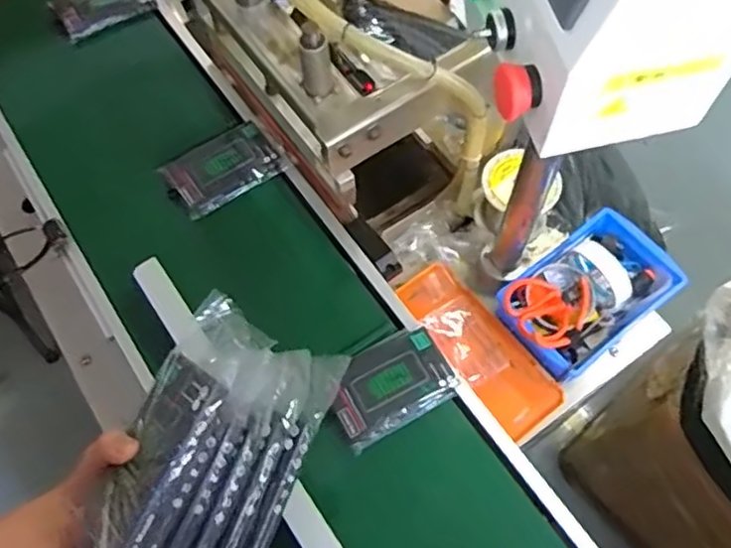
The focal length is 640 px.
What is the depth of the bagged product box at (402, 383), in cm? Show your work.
Opposite edges: (335, 416), (441, 353)
Physical size: about 13.6 cm
Apparent size = sqrt((441 - 335)^2 + (416 - 353)^2) = 123 px
Distance from the camera = focal length * physical size / apparent size = 640 * 13.6 / 123 = 70.8 cm
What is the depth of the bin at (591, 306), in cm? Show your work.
Opposite edges: (524, 345), (652, 239)
Physical size: about 20.9 cm
Apparent size = sqrt((652 - 524)^2 + (345 - 239)^2) = 166 px
Distance from the camera = focal length * physical size / apparent size = 640 * 20.9 / 166 = 80.6 cm
